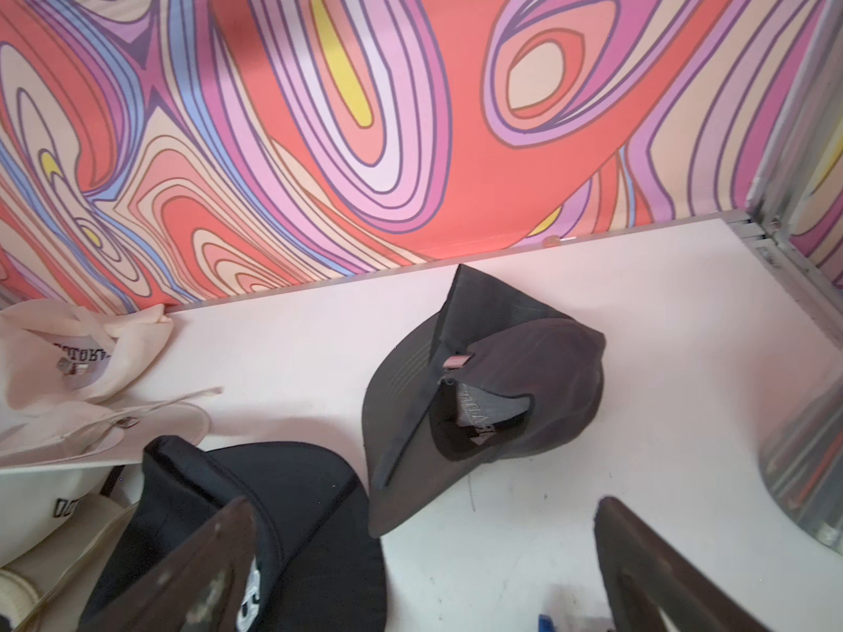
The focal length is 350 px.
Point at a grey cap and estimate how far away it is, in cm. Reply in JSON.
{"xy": [484, 389], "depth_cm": 22.2}
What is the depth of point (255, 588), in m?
0.255
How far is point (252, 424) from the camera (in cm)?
40.4
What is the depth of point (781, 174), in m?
0.397
